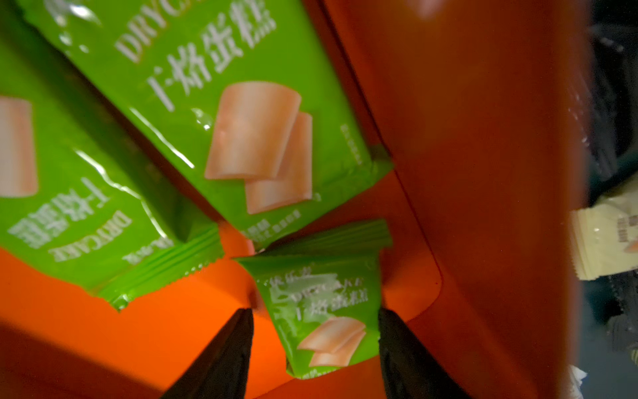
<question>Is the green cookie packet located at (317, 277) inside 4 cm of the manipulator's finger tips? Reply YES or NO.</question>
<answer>YES.</answer>
